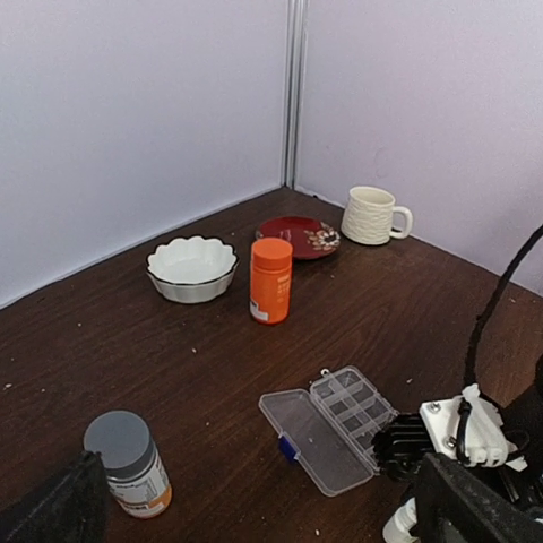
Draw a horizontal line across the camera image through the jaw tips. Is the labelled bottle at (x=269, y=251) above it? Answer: Yes.
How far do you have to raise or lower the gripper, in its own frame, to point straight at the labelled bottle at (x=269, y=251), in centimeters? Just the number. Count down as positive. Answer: 7.2
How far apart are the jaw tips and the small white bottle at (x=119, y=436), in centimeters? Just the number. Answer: 19.9
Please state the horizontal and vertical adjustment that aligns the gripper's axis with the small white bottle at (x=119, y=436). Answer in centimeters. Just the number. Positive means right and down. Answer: -10.5, 12.0
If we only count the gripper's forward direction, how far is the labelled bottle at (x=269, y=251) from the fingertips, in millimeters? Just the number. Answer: 381
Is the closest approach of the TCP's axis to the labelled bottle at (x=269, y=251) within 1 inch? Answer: No.
